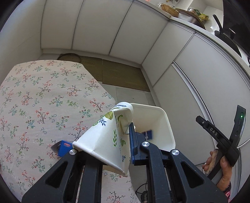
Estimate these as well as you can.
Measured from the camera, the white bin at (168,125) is 16.3 in away.
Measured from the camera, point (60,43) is 26.5 in away.
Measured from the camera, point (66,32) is 23.9 in away.
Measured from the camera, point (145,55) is 39.3 in away.
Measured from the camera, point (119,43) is 33.2 in away.
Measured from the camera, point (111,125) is 3.9 in away.
